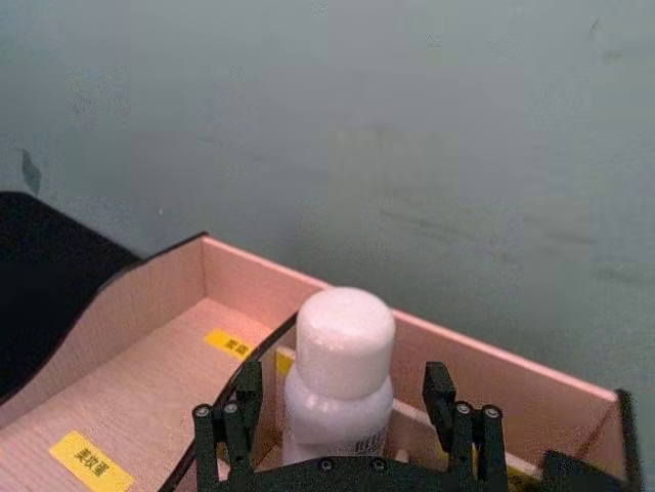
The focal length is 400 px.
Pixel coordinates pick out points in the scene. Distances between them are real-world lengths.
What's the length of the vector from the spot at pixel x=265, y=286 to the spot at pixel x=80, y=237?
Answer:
16.6 inches
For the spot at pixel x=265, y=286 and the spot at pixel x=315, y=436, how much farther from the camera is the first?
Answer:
5.3 inches
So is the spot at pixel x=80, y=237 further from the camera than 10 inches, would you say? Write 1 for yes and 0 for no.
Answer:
1
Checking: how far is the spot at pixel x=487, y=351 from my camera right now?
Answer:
8.3 inches
